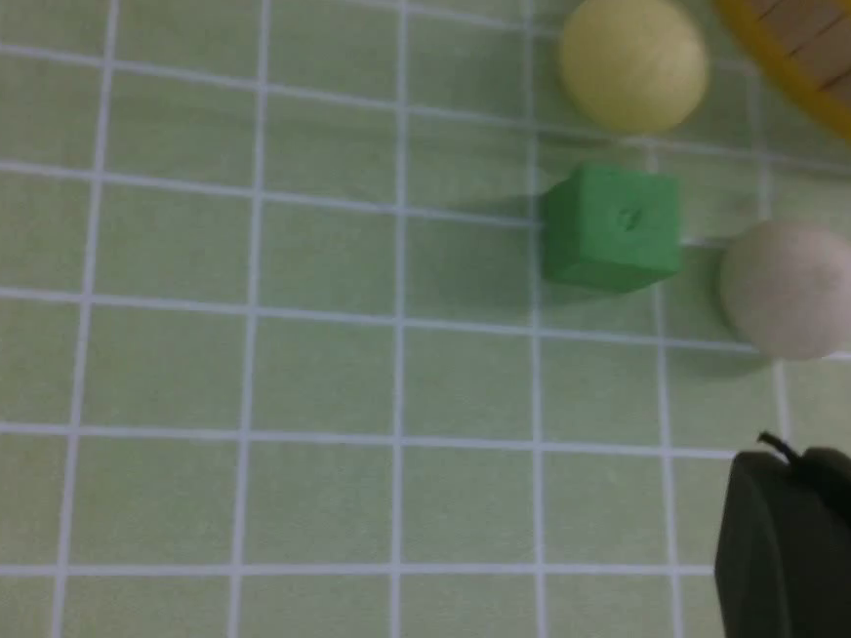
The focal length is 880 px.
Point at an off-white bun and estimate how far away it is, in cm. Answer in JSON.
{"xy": [793, 288], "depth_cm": 33.9}
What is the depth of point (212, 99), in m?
0.308
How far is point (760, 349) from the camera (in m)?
0.347
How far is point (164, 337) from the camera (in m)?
0.280
